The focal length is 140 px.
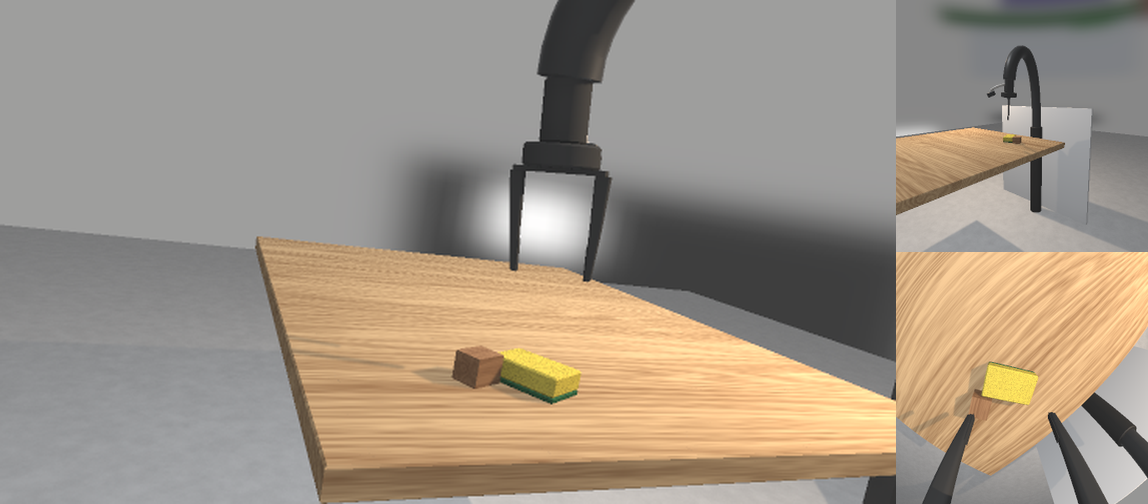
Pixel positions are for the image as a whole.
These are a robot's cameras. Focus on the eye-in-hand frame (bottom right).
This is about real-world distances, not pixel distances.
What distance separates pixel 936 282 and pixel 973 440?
13.03 inches

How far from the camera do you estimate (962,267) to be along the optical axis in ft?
0.59

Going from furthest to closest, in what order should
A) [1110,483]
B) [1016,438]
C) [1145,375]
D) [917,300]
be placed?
1. [1145,375]
2. [1110,483]
3. [1016,438]
4. [917,300]

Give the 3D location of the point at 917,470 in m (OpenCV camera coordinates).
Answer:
(-1.251, 1.095, 1.149)

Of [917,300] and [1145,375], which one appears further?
[1145,375]

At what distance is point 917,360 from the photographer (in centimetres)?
21.9

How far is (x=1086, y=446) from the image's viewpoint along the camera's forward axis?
1.791 ft

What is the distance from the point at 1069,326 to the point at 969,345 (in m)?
0.18

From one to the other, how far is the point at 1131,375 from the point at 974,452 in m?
0.76

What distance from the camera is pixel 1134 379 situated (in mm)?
563

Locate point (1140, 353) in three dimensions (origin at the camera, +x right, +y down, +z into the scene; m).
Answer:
(0.661, -0.146, 0.613)

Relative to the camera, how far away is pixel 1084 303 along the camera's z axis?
23.3 centimetres

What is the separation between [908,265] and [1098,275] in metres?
0.37

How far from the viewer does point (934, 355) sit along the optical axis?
22.3 cm

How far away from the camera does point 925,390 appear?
9.45 inches

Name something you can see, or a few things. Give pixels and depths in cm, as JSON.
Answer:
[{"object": "sponge", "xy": [1009, 383], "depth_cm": 23.2}, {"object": "block", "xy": [980, 405], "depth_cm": 23.3}]

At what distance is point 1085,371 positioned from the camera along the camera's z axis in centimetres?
27.9
